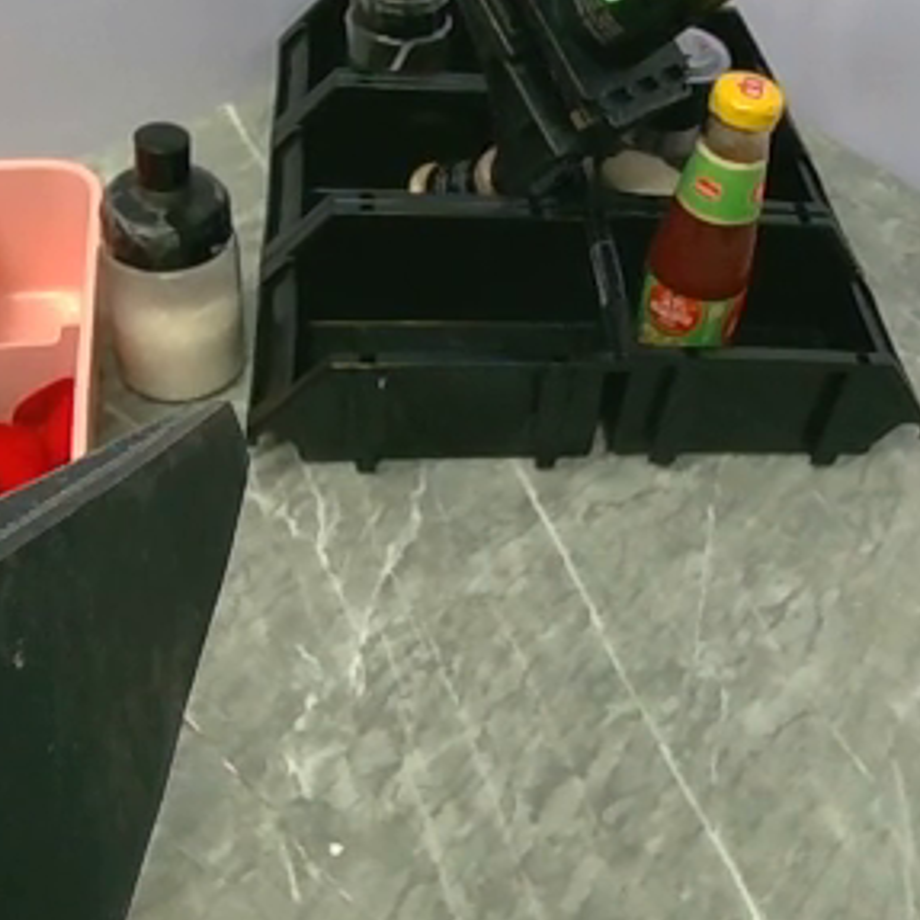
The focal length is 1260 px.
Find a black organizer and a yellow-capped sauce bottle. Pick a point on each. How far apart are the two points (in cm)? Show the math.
Black organizer: at (434, 325), depth: about 70.4 cm
Yellow-capped sauce bottle: at (697, 267), depth: about 61.4 cm
Offset in the image plane: about 14.6 cm
Depth offset = 70.4 - 61.4 = 9.0 cm
Straight-line distance = sqrt(offset in the image plane^2 + depth offset^2) = sqrt(14.6^2 + 9.0^2) = 17.2 cm
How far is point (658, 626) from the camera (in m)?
0.582
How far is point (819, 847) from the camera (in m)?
0.513
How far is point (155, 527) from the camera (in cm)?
12.3
